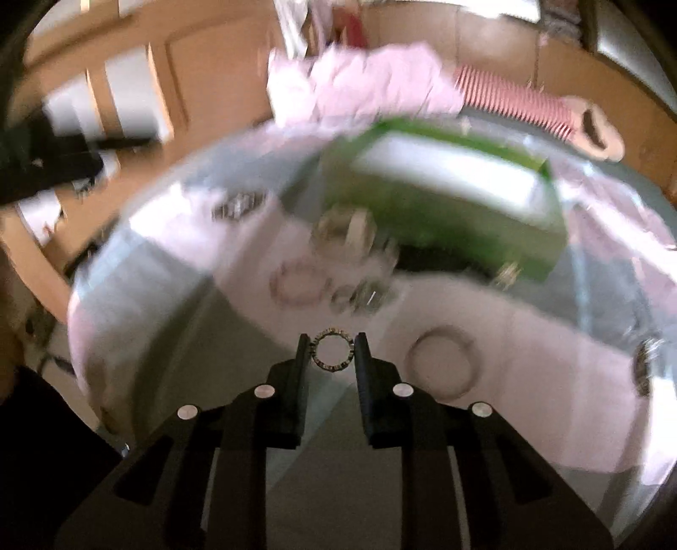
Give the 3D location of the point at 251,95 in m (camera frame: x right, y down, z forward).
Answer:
(-0.224, -0.481, 0.550)

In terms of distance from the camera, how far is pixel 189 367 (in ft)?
0.626

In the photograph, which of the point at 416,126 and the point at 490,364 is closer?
the point at 490,364

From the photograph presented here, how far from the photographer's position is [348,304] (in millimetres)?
223

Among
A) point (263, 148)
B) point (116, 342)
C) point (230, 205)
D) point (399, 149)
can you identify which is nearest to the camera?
point (116, 342)

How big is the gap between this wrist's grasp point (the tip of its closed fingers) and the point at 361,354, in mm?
30

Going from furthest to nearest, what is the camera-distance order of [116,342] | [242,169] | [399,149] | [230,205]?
[242,169], [399,149], [230,205], [116,342]

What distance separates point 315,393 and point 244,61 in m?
0.744

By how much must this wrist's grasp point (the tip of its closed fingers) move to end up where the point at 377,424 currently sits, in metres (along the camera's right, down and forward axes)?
(0.011, 0.005, -0.065)

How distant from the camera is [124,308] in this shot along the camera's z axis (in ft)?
0.785

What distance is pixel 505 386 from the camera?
6.15 inches

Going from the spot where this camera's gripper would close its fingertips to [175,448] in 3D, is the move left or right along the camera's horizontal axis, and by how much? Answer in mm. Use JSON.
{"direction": "left", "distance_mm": 41}

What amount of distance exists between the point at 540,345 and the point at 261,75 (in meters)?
0.818

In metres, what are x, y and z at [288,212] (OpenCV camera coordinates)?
(-0.058, -0.079, 0.316)

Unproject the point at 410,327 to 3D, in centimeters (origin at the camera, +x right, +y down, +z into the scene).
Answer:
(6.1, 4.2, 20.3)

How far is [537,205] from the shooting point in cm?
27.6

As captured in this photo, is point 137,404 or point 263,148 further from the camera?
point 263,148

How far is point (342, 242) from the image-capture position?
0.905ft

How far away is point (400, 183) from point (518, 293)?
159 millimetres

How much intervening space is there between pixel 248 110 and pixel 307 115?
176 mm

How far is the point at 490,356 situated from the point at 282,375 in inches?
6.74

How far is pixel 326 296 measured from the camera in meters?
0.231

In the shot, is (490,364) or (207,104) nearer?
(490,364)

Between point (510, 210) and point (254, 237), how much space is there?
10.29 inches

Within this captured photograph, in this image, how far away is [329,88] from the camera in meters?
0.522

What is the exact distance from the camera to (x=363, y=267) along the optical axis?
0.250 m

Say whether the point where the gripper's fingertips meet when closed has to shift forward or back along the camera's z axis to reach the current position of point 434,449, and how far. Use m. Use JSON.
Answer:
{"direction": "back", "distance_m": 0.082}
